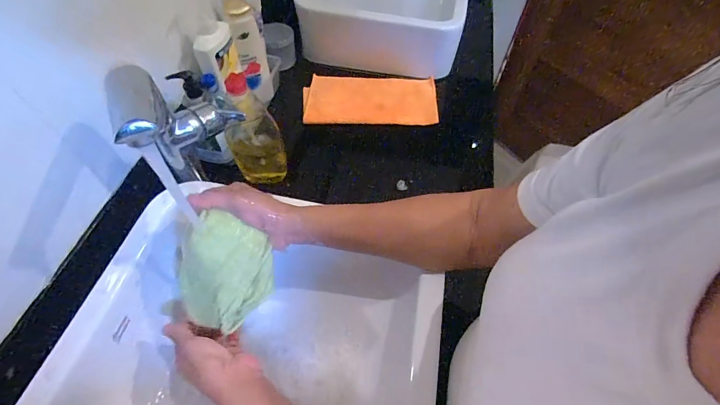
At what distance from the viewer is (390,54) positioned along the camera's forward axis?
79.5 centimetres

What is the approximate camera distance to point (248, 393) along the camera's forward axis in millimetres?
335

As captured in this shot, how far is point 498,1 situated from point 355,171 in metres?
0.783

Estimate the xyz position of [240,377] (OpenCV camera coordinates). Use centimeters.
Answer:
(-11.8, 17.4, 34.6)

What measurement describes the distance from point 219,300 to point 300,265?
6.36 inches

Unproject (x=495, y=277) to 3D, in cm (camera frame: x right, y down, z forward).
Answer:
(12.0, 6.6, 30.9)

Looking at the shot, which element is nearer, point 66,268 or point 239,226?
point 239,226

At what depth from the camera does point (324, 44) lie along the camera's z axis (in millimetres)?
805

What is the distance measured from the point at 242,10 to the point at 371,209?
0.462 m

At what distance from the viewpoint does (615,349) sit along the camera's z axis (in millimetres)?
187

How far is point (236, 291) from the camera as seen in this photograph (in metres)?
0.376

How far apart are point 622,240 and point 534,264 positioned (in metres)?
0.067

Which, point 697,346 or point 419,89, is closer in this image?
point 697,346

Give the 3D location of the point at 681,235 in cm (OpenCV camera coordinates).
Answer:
(17.3, 1.8, 18.7)

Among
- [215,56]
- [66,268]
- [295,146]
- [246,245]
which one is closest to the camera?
[246,245]

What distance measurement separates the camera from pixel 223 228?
383mm

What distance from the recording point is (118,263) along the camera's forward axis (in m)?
0.415

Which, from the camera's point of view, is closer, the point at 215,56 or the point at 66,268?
the point at 66,268

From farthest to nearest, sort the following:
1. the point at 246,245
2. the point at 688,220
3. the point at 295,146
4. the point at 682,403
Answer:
the point at 295,146, the point at 246,245, the point at 688,220, the point at 682,403

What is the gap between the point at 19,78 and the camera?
0.531 metres

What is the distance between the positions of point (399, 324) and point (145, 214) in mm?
349

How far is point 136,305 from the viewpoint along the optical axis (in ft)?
1.387

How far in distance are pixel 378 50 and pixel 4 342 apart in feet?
2.568
